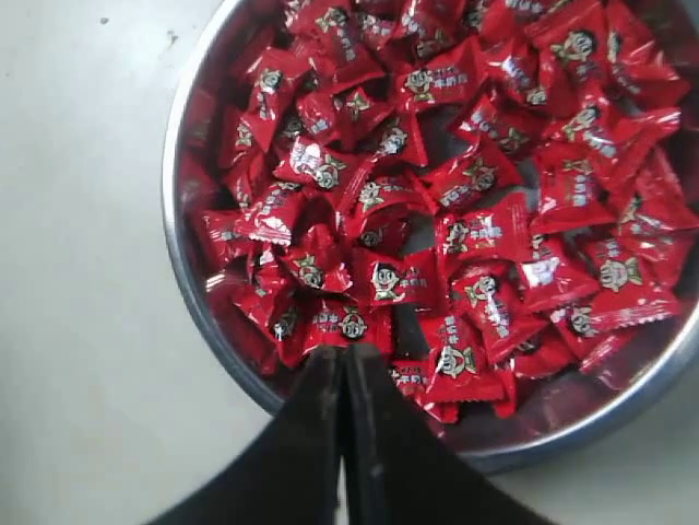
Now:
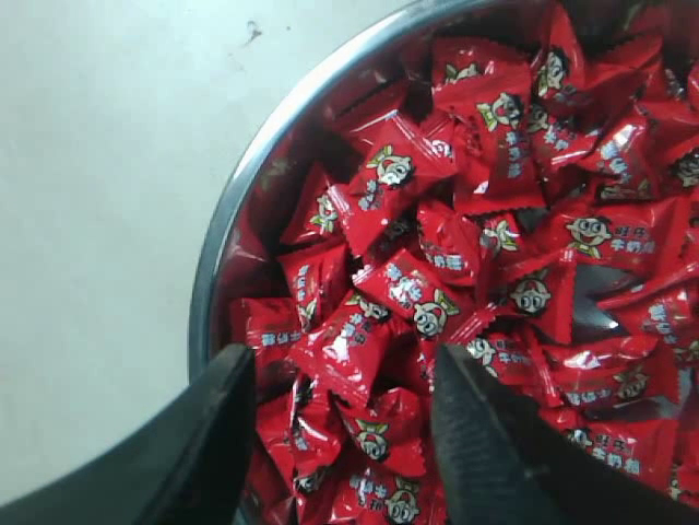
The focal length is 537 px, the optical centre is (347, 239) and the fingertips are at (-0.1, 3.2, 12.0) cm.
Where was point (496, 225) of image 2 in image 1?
[353, 97]
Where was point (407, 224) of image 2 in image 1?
[298, 122]
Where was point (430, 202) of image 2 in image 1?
[304, 96]
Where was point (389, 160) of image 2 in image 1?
[266, 76]
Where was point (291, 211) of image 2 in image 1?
[220, 144]
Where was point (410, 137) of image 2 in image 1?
[279, 58]
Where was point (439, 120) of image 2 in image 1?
[298, 42]
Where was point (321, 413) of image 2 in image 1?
[272, 271]
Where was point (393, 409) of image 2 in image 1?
[314, 242]
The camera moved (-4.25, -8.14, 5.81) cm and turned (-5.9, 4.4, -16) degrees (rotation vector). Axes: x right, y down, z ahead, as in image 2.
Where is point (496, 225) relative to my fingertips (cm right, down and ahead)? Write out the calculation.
Same point in image 1: (353, 97)
Lens distortion: small
Without the rotation = (353, 97) rotated by (5.9, -4.4, 16) degrees = (360, 38)
Disparity in y = 38 - 225 = -187 px
Pixels from centre = 38 - 239 = -201 px
Depth = (focal length × move down - pixels from centre × move ahead) / disparity = (537 × (-8.14) - (-201) × 5.81) / (-187) = (-4371.18 - (-1167.81)) / (-187) = -3203.37 / (-187) = 17.1 cm
Right of the camera = (x - centre x) × depth / focal length = (496 - 347) × 17.1 / 537 = 4.7 cm
Down from the camera = (y - centre y) × depth / focal length = (225 - 239) × 17.1 / 537 = -0.4 cm
From the fingertips = (right, down, depth) - fingertips = (4.7, -0.4, 17.1) - (-0.1, 3.2, 12.0) = (4.8, -3.6, 5.1) cm
Between the fingers? no
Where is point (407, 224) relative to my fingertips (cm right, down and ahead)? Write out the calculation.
Same point in image 1: (298, 122)
Lens distortion: small
Without the rotation = (298, 122) rotated by (5.9, -4.4, 16) degrees = (298, 47)
Disparity in y = 47 - 224 = -177 px
Pixels from centre = 47 - 239 = -192 px
Depth = (focal length × move down - pixels from centre × move ahead) / disparity = (537 × (-8.14) - (-192) × 5.81) / (-177) = (-4371.18 - (-1115.52)) / (-177) = -3255.66 / (-177) = 18.4 cm
Right of the camera = (x - centre x) × depth / focal length = (407 - 347) × 18.4 / 537 = 2.1 cm
Down from the camera = (y - centre y) × depth / focal length = (224 - 239) × 18.4 / 537 = -0.5 cm
From the fingertips = (right, down, depth) - fingertips = (2.1, -0.5, 18.4) - (-0.1, 3.2, 12.0) = (2.2, -3.7, 6.4) cm
Between the fingers? no
